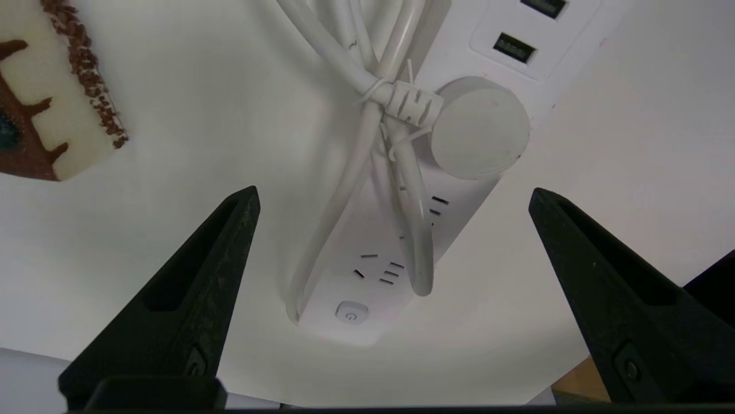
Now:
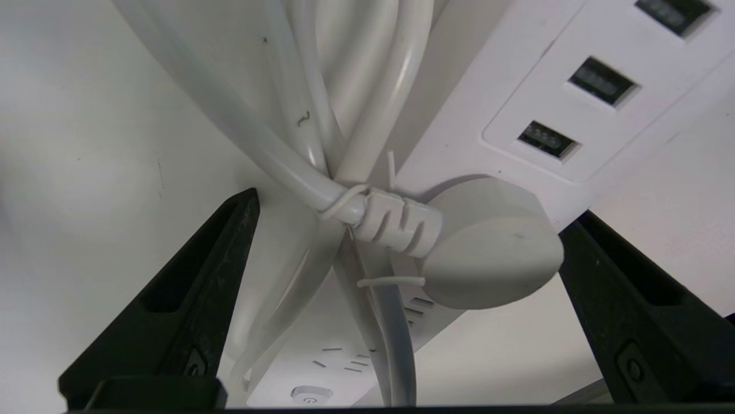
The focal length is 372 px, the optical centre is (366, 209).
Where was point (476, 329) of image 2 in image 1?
[494, 268]
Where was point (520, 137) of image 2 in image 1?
[496, 46]
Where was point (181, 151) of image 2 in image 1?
[264, 96]
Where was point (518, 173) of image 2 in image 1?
[497, 75]
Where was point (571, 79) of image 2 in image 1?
[522, 1]
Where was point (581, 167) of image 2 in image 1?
[541, 68]
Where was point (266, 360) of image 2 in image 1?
[318, 270]
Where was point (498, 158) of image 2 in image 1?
[482, 63]
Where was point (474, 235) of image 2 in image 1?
[464, 104]
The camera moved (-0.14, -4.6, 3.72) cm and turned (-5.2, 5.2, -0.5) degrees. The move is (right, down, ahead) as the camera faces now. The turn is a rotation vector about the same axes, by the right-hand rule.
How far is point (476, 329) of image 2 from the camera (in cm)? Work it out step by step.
In image 1: (494, 268)
Lens distortion: small
Corrected for the turn = (494, 268) rotated by (5.2, -5.2, 0.5) degrees = (456, 234)
Shift in y = 234 - 329 = -95 px
Pixels from centre = 234 - 209 = 25 px
Depth = (focal length × move down - pixels from centre × move ahead) / shift = (372 × (-4.6) - 25 × 3.72) / (-95) = (-1711.2 - 93) / (-95) = -1804.2 / (-95) = 19.0 cm
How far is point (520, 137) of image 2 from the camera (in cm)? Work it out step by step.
In image 1: (496, 46)
Lens distortion: small
Corrected for the turn = (496, 46) rotated by (5.2, -5.2, 0.5) degrees = (466, 10)
Shift in y = 10 - 137 = -127 px
Pixels from centre = 10 - 209 = -199 px
Depth = (focal length × move down - pixels from centre × move ahead) / shift = (372 × (-4.6) - (-199) × 3.72) / (-127) = (-1711.2 - (-740.28)) / (-127) = -970.92 / (-127) = 7.6 cm
